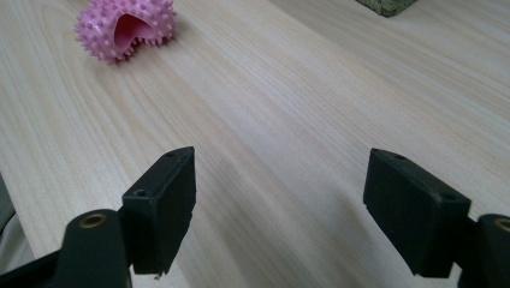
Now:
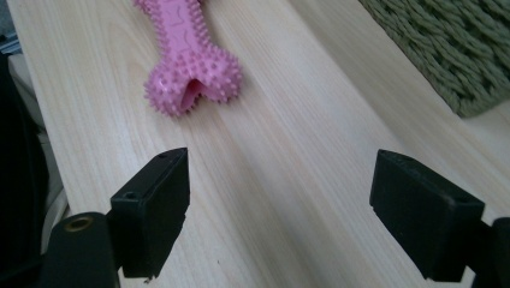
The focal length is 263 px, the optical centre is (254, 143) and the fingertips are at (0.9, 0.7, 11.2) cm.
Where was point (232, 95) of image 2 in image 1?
[168, 31]
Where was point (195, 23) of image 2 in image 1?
out of view
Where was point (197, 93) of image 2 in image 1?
[134, 37]
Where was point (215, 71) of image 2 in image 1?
[144, 1]
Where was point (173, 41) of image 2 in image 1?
out of view
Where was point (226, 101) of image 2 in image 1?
[164, 42]
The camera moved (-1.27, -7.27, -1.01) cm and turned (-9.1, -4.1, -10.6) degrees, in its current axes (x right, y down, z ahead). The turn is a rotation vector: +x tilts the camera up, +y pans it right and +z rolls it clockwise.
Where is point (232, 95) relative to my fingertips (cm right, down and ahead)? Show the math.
Match in image 1: (168, 31)
Lens distortion: small
Without the rotation = (168, 31) rotated by (9.1, 4.1, 10.6) degrees = (209, -33)
Shift in y = -33 - 95 = -128 px
Pixels from centre = -33 - 143 = -176 px
Depth = (focal length * move down - pixels from centre * move ahead) / shift = (263 * (-7.27) - (-176) * (-1.01)) / (-128) = (-1912.01 - 177.76) / (-128) = -2089.77 / (-128) = 16.3 cm
Right of the camera = (x - centre x) * depth / focal length = (232 - 254) * 16.3 / 263 = -1.4 cm
Down from the camera = (y - centre y) * depth / focal length = (95 - 143) * 16.3 / 263 = -3.0 cm
Offset = (right, down, depth) - fingertips = (-1.4, -3.0, 16.3) - (0.9, 0.7, 11.2) = (-2.3, -3.7, 5.1) cm
Between the fingers? no
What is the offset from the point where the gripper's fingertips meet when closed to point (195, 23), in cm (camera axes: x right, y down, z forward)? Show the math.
Match in image 1: out of view, so can't triangulate
Depth by eye ~ 16.1 cm
Right of the camera ~ -3.7 cm
Down from the camera ~ -7.5 cm
Offset = (right, down, depth) - fingertips = (-3.7, -7.5, 16.1) - (0.9, 0.7, 11.2) = (-4.6, -8.2, 4.9) cm
Between the fingers? no
